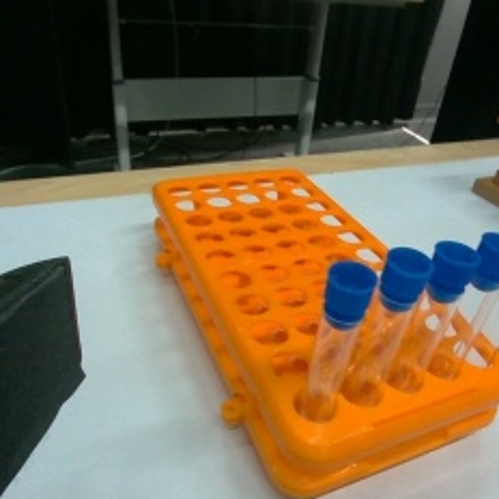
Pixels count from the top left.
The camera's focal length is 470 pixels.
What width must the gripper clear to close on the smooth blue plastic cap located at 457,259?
I'd put it at 1.3 cm.
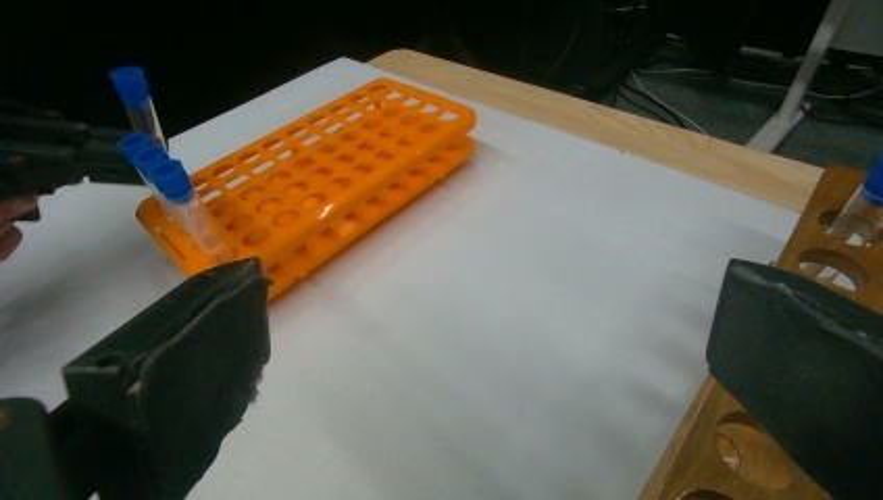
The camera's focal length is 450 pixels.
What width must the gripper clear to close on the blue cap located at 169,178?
I'd put it at 1.6 cm.
